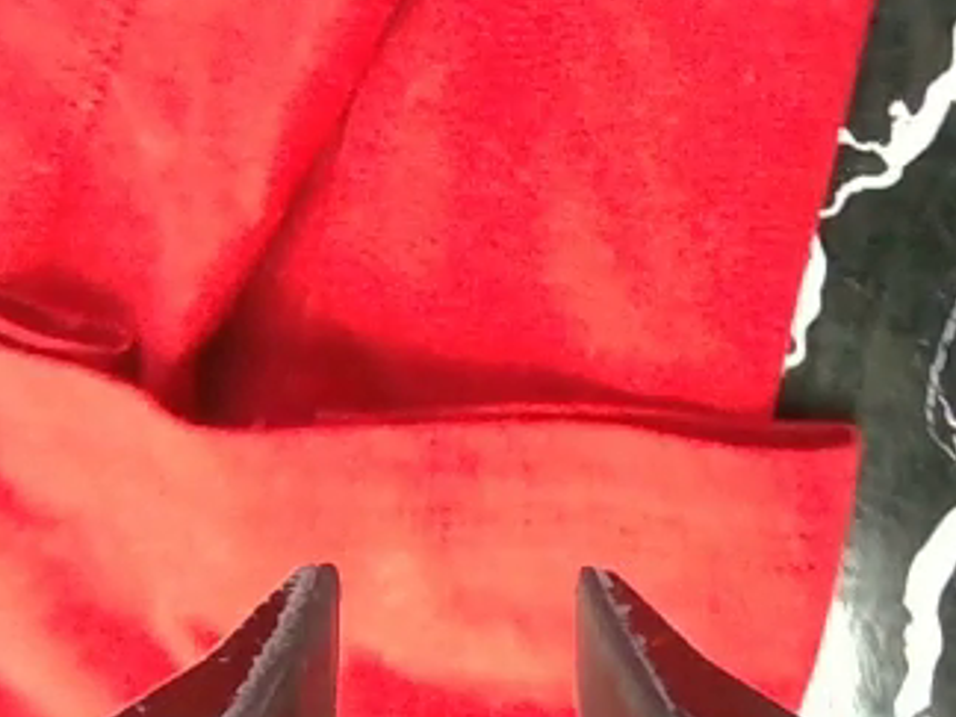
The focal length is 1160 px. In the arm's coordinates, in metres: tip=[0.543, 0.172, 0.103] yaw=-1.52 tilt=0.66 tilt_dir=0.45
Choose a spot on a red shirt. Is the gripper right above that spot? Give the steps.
Red shirt: at (281, 131)
Spot straight below the gripper: (565, 444)
Gap right in the picture ≈ -0.051 m
Gap up in the picture ≈ 0.056 m
Picture right, in the arm's axes = (cos(yaw), sin(yaw)) = (cos(-1.52), sin(-1.52)) = (0.051, -0.999)
Picture up, in the arm's axes = (-sin(yaw), cos(yaw)) = (0.999, 0.051)
Move = gap right * picture right + gap up * picture up = -0.051 * (0.051, -0.999) + 0.056 * (0.999, 0.051) = (0.053, 0.054) m
Target = tip + move = (0.543, 0.172) + (0.053, 0.054) = (0.596, 0.226) m
Distance to move = sqrt(0.053^2 + 0.054^2) = 0.076 m
Lined up (within 0.02 m)? 0.076 >= 0.02, so no
